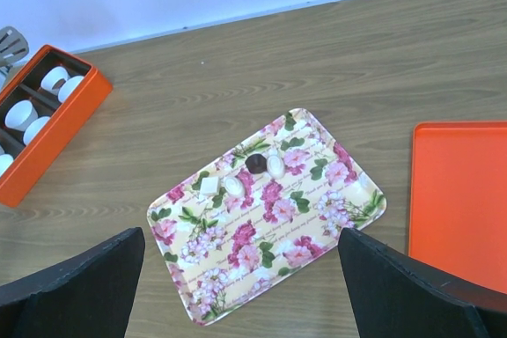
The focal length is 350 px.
How about the pink-flowered tray, does it exceed 190 mm across? Reply YES or NO.
Answer:
YES
Work out how far the pink-flowered tray located at (x=217, y=277) is from the flat orange panel located at (x=468, y=198). (in millimetres) A rough figure will do.
Answer:
330 mm
